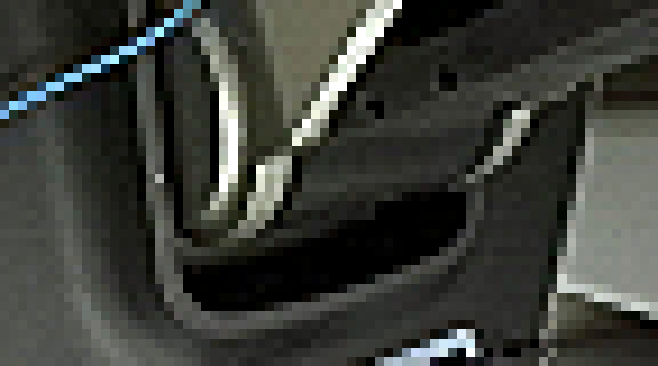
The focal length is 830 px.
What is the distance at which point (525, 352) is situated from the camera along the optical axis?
0.556m

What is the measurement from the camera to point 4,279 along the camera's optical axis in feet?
1.150

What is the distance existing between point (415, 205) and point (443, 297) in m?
0.058

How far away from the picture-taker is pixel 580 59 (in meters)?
0.259

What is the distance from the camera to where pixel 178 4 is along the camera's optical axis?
1.112 ft

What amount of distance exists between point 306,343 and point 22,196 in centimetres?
17.1

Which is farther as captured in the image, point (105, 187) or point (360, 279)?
point (360, 279)

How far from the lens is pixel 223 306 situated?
1.308 feet

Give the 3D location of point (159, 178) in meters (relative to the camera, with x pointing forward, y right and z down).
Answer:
(0.358, -0.075, -0.002)

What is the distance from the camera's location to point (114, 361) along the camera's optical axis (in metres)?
0.379

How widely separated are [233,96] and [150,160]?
52 mm

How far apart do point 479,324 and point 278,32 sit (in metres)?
0.293

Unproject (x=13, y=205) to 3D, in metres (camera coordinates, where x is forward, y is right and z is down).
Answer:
(0.351, -0.139, 0.010)

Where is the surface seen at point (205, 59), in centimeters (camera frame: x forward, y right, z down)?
(33.3, -5.0, -5.0)

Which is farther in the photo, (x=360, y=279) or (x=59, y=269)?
(x=360, y=279)

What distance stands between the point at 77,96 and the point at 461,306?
28.3 centimetres

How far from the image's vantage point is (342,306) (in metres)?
0.437

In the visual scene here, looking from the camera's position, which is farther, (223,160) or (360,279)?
(360,279)

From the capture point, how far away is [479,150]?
43.0 centimetres

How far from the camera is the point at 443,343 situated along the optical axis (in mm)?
519

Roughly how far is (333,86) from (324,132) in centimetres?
2.9
